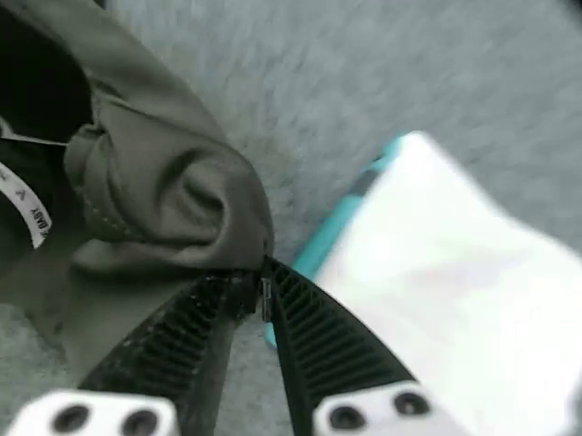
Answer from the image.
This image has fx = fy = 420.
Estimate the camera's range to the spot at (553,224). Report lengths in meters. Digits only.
0.308
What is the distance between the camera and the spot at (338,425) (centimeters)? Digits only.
7.5
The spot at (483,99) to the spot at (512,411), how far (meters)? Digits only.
0.201
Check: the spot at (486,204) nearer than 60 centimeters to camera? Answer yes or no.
Yes.
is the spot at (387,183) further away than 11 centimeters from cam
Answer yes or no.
Yes.
